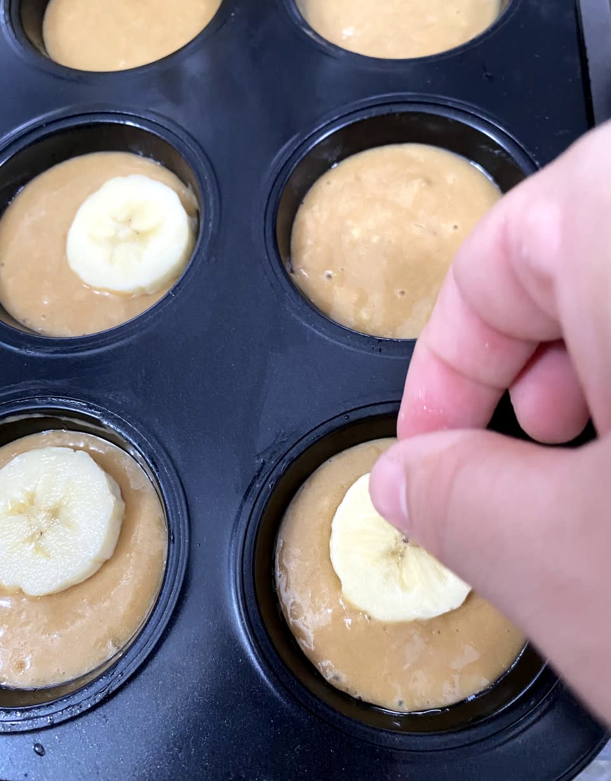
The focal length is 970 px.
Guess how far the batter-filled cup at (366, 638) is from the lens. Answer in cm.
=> About 21.0 cm.
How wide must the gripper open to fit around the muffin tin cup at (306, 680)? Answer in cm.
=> About 7.9 cm.
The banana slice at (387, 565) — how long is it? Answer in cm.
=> About 3.1 cm.
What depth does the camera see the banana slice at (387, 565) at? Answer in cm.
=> About 21.0 cm.
